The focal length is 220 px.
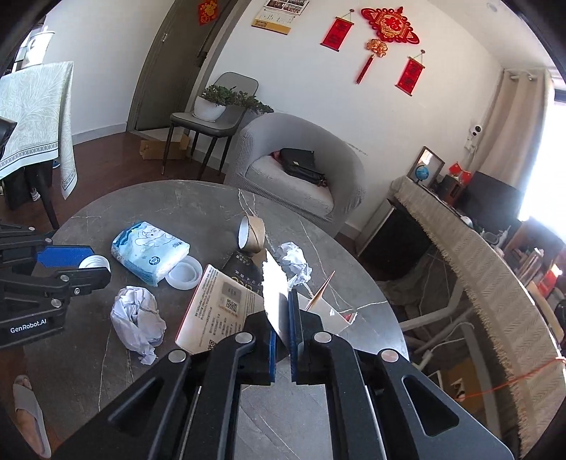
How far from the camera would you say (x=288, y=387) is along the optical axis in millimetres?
159

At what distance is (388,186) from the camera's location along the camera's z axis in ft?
5.038

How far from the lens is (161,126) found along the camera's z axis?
6.879 feet

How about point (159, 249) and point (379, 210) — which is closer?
point (159, 249)

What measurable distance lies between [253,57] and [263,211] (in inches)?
62.50

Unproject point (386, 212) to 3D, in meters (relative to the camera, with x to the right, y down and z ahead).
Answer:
(0.736, -0.187, 1.411)

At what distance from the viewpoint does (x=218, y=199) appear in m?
0.352

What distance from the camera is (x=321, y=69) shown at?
120.1 cm

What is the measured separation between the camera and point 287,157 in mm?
1246

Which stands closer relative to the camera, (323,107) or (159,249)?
(159,249)

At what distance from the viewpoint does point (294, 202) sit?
3.560 ft

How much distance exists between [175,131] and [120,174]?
4.769 ft

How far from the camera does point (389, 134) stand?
1.346 m

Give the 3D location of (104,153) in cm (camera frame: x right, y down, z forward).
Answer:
(-143.1, -68.7, 120.4)

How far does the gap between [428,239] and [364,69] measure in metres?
1.341

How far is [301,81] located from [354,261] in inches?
58.18

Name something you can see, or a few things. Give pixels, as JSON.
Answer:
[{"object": "torn cardboard box", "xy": [223, 304]}]

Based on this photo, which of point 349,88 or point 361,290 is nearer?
point 361,290
